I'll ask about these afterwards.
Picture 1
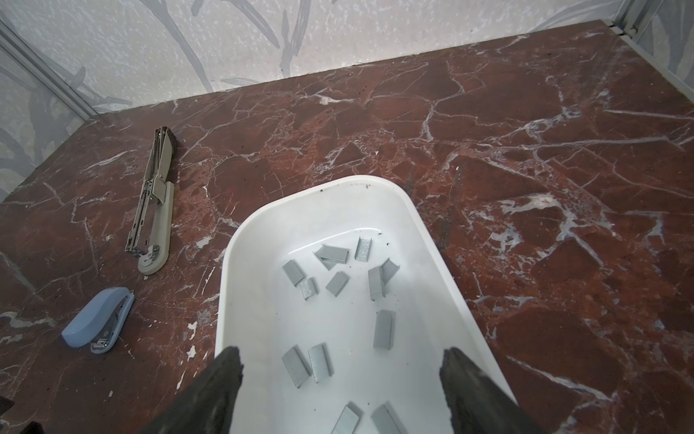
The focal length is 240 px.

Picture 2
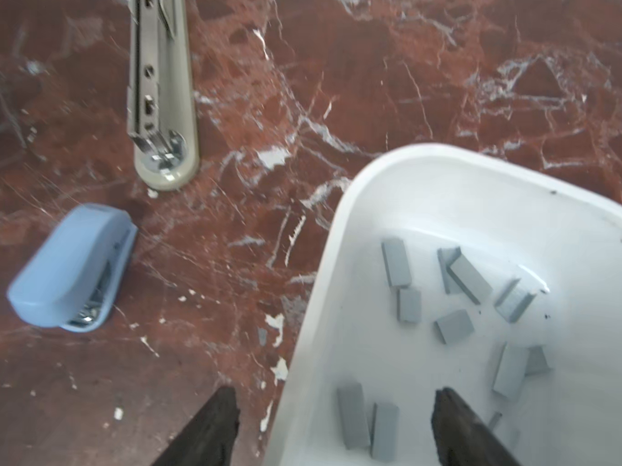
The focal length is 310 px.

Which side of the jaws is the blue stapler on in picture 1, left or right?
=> left
